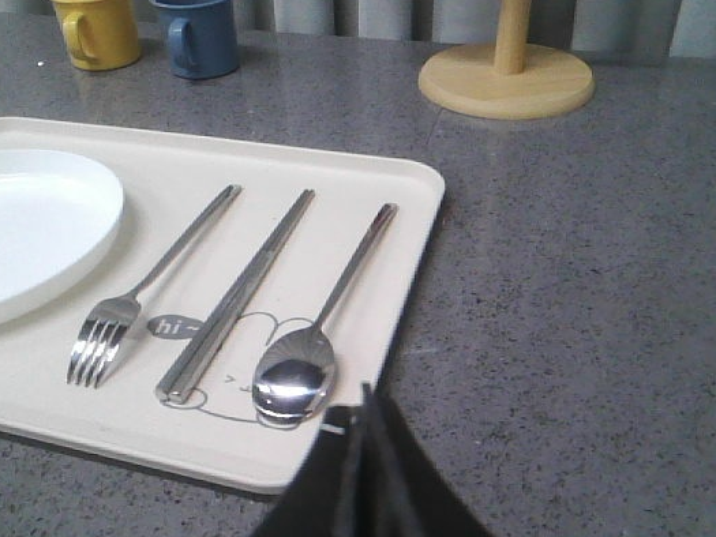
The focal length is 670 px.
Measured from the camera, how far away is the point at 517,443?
0.935 ft

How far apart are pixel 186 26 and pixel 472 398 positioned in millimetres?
442

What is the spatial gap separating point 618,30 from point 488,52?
0.425ft

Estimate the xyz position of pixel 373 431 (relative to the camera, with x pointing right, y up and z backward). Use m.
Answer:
(0.002, -0.024, -0.100)

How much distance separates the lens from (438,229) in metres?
0.416

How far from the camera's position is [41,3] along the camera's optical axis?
0.803 metres

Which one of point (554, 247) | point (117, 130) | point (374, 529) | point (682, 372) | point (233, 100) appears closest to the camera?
point (374, 529)

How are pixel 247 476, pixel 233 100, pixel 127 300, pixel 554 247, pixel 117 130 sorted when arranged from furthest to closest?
pixel 233 100 > pixel 117 130 > pixel 554 247 > pixel 127 300 > pixel 247 476

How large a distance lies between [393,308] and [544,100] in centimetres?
27.3

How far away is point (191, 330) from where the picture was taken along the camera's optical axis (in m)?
0.346

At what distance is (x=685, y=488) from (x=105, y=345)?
10.31 inches

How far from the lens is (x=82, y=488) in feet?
0.896

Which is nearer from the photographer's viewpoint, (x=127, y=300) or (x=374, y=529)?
(x=374, y=529)

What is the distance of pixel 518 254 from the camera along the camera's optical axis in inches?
15.45

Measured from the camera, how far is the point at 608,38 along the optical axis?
25.50 inches

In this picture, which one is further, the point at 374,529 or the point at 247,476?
the point at 247,476

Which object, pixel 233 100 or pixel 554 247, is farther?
pixel 233 100

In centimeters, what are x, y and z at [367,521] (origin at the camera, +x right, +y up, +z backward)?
(0.1, -3.5, -9.2)

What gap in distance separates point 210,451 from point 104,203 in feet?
0.692

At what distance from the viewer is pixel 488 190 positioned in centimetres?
45.1

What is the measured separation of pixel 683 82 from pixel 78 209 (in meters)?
0.498

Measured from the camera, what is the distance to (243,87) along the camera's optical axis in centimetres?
60.2

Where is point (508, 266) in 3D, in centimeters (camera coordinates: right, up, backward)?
(8.5, 0.1, -38.3)
